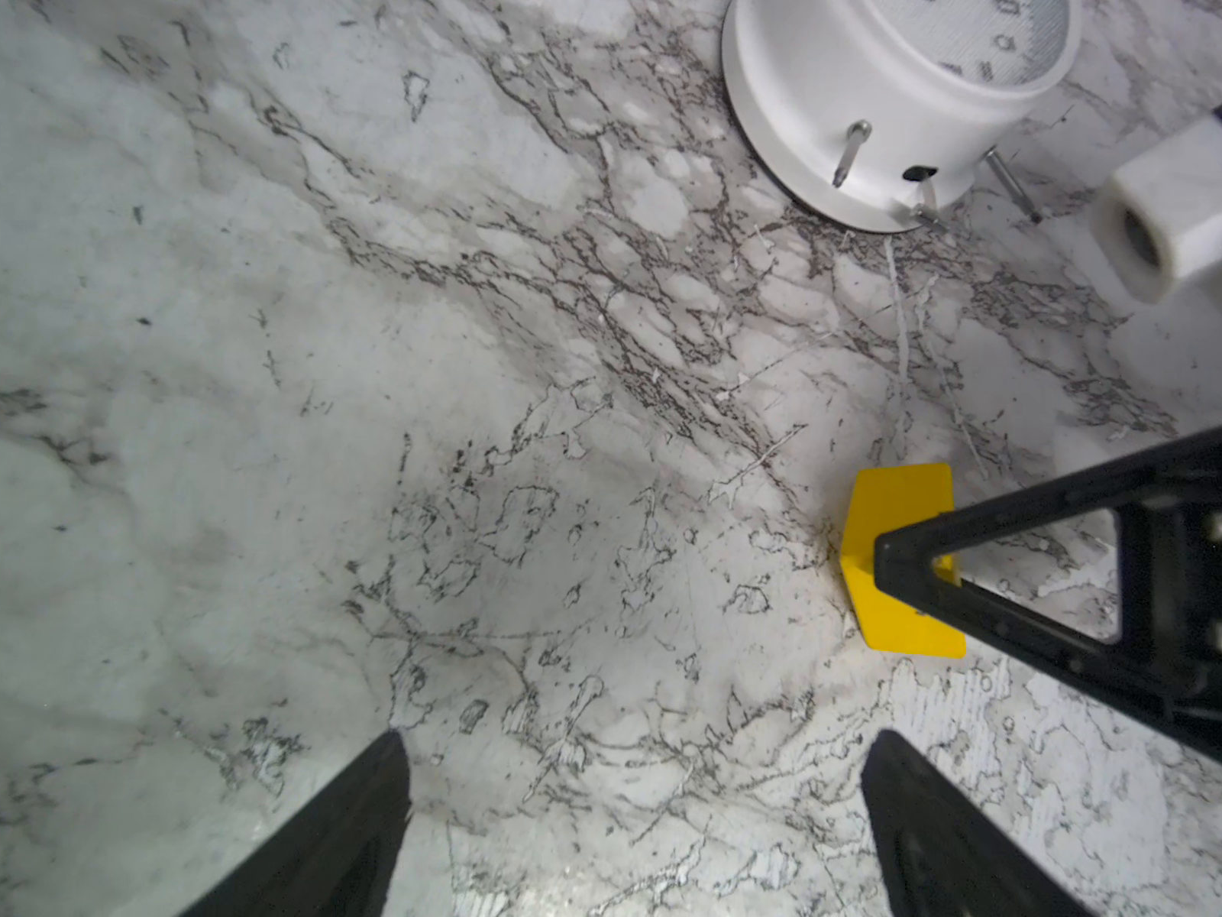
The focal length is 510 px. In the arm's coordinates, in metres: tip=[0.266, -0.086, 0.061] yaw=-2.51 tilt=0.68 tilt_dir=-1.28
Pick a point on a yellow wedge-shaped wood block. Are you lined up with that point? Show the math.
Yellow wedge-shaped wood block: at (899, 509)
Where the gripper would land if lowered straight down: (575, 692)
Gap right in the image ≈ 0.095 m
Gap up in the image ≈ 0.050 m
Image right, in the arm's axes = (cos(yaw), sin(yaw)) = (cos(-2.51), sin(-2.51)) = (-0.807, -0.590)
Image up, in the arm's axes = (-sin(yaw), cos(yaw)) = (0.590, -0.807)
Move = gap right * image right + gap up * image up = 0.095 * (-0.807, -0.590) + 0.050 * (0.590, -0.807) = (-0.047, -0.096) m
Target = tip + move = (0.266, -0.086) + (-0.047, -0.096) = (0.219, -0.182) m
Length of the move = sqrt((-0.047)^2 + (-0.096)^2) = 0.107 m
Lined up (within 0.02 m)? 0.107 >= 0.02, so no
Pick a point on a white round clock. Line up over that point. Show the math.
White round clock: at (895, 104)
Where the gripper would land if lowered straight down: (575, 692)
Gap right in the image ≈ 0.088 m
Gap up in the image ≈ 0.163 m
Image right, in the arm's axes = (cos(yaw), sin(yaw)) = (cos(-2.51), sin(-2.51)) = (-0.807, -0.590)
Image up, in the arm's axes = (-sin(yaw), cos(yaw)) = (0.590, -0.807)
Move = gap right * image right + gap up * image up = 0.088 * (-0.807, -0.590) + 0.163 * (0.590, -0.807) = (0.025, -0.183) m
Target = tip + move = (0.266, -0.086) + (0.025, -0.183) = (0.291, -0.269) m
Length of the move = sqrt(0.025^2 + (-0.183)^2) = 0.185 m
Lined up to begin with (within 0.02 m)? 0.185 >= 0.02, so no
